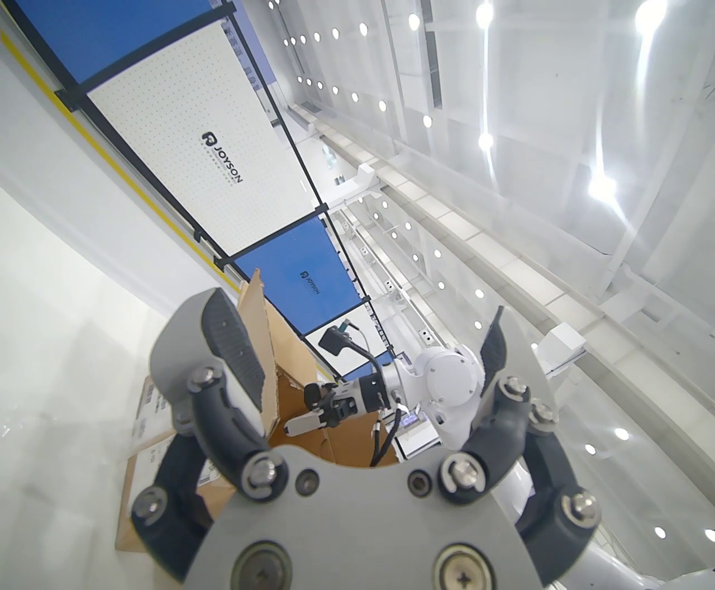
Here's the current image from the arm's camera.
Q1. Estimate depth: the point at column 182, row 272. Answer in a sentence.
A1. The point at column 182, row 272 has a depth from the camera of 1.897 m.

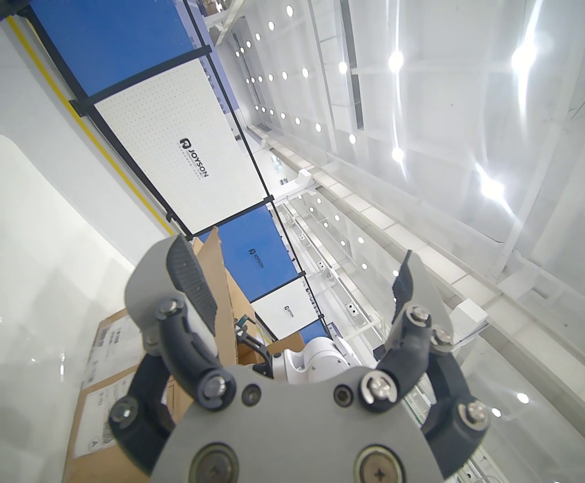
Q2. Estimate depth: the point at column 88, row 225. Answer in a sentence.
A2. The point at column 88, row 225 has a depth from the camera of 0.433 m.

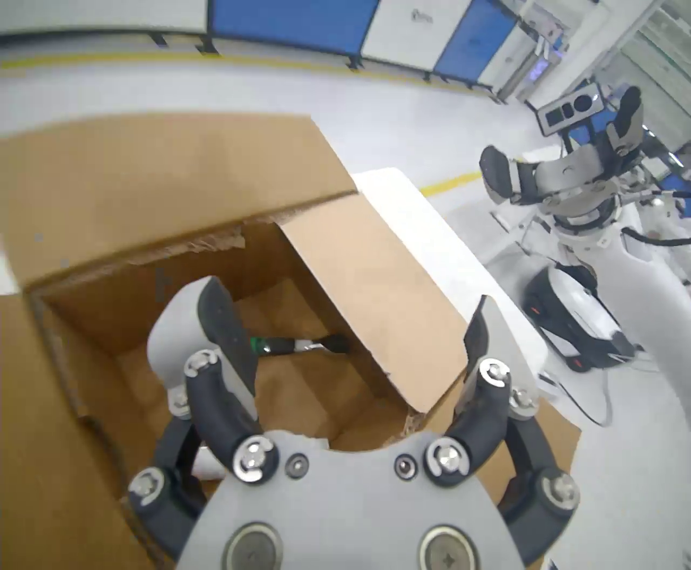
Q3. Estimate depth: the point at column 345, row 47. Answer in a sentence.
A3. The point at column 345, row 47 has a depth from the camera of 2.335 m.

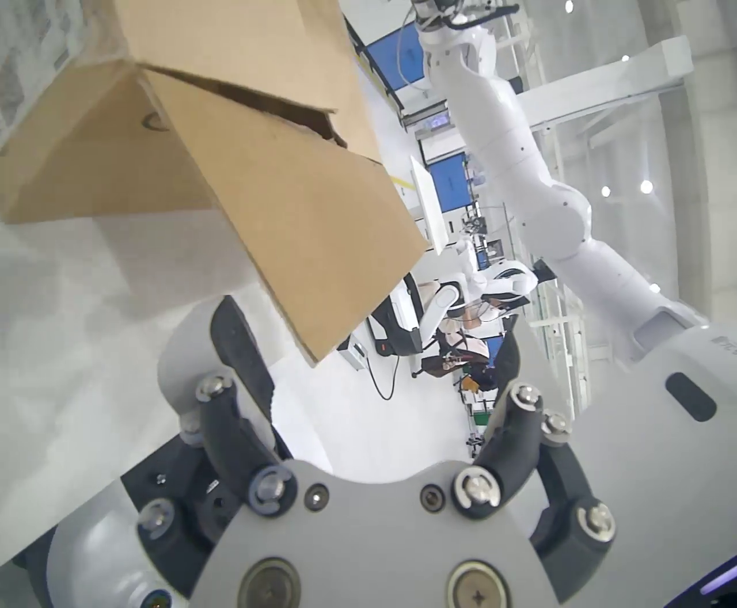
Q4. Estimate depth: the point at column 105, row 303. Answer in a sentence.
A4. The point at column 105, row 303 has a depth from the camera of 0.186 m.

